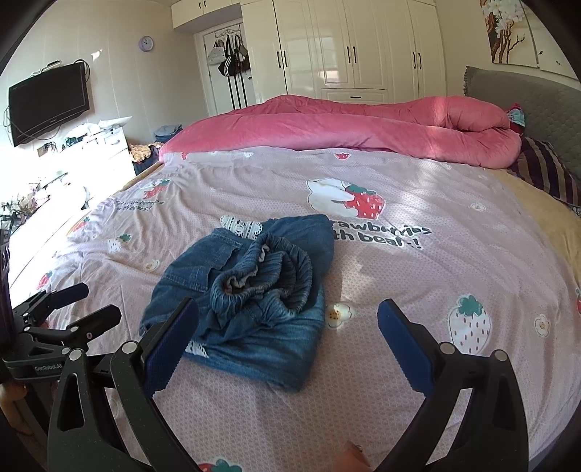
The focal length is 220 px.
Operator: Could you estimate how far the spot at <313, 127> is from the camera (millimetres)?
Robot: 627 mm
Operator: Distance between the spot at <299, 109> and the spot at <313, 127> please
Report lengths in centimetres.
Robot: 79.1 cm
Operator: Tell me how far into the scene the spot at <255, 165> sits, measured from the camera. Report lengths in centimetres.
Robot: 58.0 cm
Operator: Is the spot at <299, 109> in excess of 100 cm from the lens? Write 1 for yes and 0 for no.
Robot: 1
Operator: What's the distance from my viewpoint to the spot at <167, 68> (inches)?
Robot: 72.8 in
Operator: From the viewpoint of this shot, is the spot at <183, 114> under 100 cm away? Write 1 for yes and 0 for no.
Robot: 0
